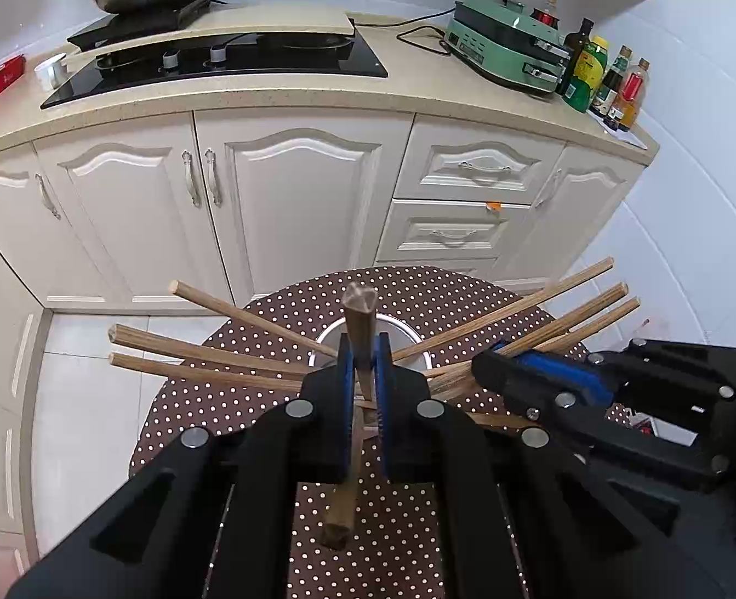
1. I want to know how far point x=135, y=148 is from the camera. Use centimetres. Number only.
47
2. how much farther is point x=287, y=16 compared to point x=637, y=340
Use centimetres. Number only.
38
3. Find the distance between point x=257, y=182 and the camera. Use centimetres. Number only.
62
4. Would you say point x=418, y=93 sits under 20 centimeters away from the camera? Write 1 for yes and 0 for no.
0
5. Is point x=193, y=436 less than 16 centimeters from the camera? Write 1 for yes and 0 for no.
1
6. distance from camera to point x=616, y=119, in centimetres? Number only.
68
7. Q: distance between point x=287, y=16 and point x=616, y=119, in centimetres? Number only.
91
8. Can you estimate how far point x=418, y=93 is from point x=135, y=148, in centimetres? Number only.
54
